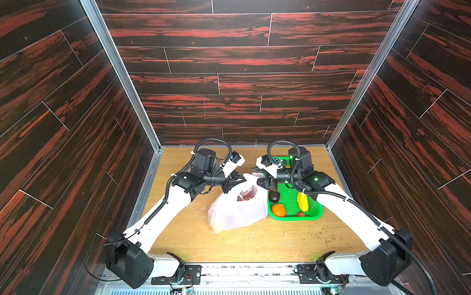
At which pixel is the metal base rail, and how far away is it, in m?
(220, 278), 0.760 m
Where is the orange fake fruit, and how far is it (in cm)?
(279, 210), 86.7 cm
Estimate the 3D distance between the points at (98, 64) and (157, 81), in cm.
24.0
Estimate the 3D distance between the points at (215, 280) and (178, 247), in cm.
22.1
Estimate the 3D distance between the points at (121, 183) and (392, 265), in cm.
103.2
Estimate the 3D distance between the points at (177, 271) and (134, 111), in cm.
84.1
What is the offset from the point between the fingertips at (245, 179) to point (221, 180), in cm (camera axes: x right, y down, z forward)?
-9.0, 0.0, -7.5
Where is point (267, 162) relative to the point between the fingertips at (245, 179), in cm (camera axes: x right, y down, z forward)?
6.0, -6.5, -12.9
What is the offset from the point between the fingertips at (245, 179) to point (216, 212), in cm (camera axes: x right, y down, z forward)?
-12.0, 13.7, 2.5
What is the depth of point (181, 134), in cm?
115.6
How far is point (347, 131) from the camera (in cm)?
105.8
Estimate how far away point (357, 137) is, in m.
0.976
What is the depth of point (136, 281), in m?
0.418
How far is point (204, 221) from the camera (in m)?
0.898
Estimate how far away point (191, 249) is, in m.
0.825
